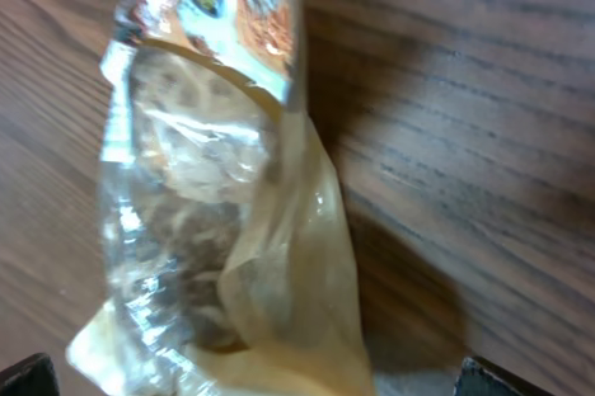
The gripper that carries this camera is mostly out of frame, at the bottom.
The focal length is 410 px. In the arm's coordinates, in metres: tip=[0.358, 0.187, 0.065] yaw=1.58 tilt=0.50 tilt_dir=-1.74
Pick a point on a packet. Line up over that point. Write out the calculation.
Packet: pixel (220, 348)
Spot straight below the gripper: (324, 291)
Offset right in the picture ≈ -0.019 m
Offset up in the picture ≈ -0.009 m
Picture right, in the arm's axes = (cos(yaw), sin(yaw)) = (cos(1.58), sin(1.58)) = (-0.009, 1.000)
Picture up, in the arm's axes = (-sin(yaw), cos(yaw)) = (-1.000, -0.009)
Move = offset right × picture right + offset up × picture up = -0.019 × (-0.009, 1.000) + (-0.009) × (-1.000, -0.009) = (0.009, -0.019) m
Goal = tip + move = (0.358, 0.187) + (0.009, -0.019) = (0.367, 0.168) m
Distance to move = √(0.009² + (-0.019)²) = 0.021 m
Lined up before the move (within 0.02 m)? 0.021 ≥ 0.02, so no
